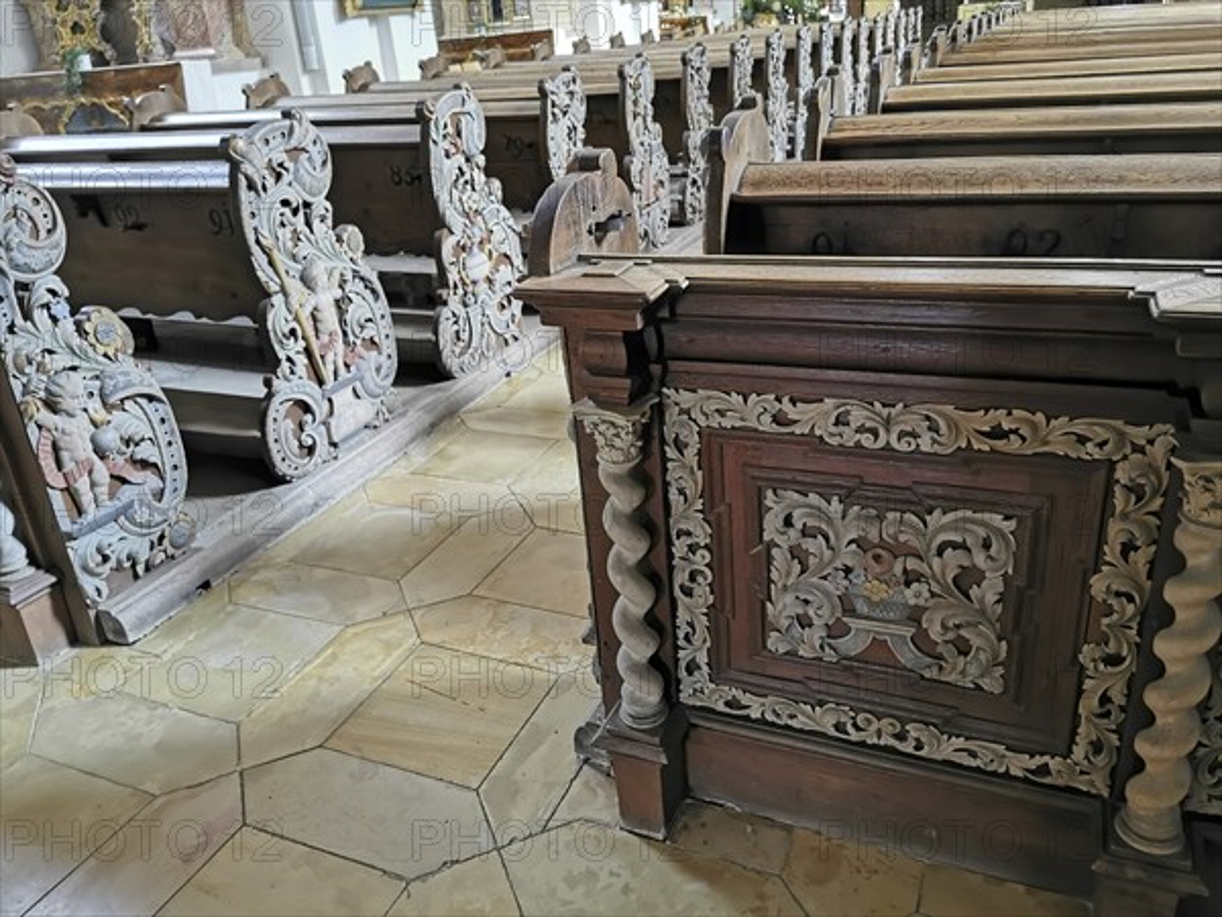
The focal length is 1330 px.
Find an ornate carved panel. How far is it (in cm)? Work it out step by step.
Pixel: (893, 553)
Edges: (673, 520), (1141, 610)
Size in pixels = sqrt((1141 - 673)**2 + (610 - 520)**2) = 477 px
Physical size ~ 70.3 cm
Depth = focal length * physical size / size in pixels = 1330 * 70.3 / 477 = 196.0 cm
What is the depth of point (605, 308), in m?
1.915
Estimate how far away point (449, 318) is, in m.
4.153
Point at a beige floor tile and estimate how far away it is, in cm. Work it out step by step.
Pixel: (367, 812)
Edges: (245, 785), (491, 840)
Size in pixels = sqrt((491 - 245)**2 + (840 - 785)**2) = 252 px
Physical size ~ 45.0 cm
Depth = focal length * physical size / size in pixels = 1330 * 45.0 / 252 = 237.5 cm
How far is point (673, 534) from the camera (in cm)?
213.1
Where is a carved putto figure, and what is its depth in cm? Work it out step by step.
Pixel: (72, 441)
Edges: (56, 373), (92, 514)
Size in pixels = sqrt((92 - 56)**2 + (514 - 373)**2) = 146 px
Physical size ~ 30.9 cm
Depth = focal length * physical size / size in pixels = 1330 * 30.9 / 146 = 281.5 cm
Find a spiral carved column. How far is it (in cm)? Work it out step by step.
Pixel: (628, 555)
Edges: (616, 412), (644, 726)
Size in pixels = sqrt((644 - 616)**2 + (726 - 412)**2) = 315 px
Physical size ~ 49.8 cm
Depth = focal length * physical size / size in pixels = 1330 * 49.8 / 315 = 210.3 cm
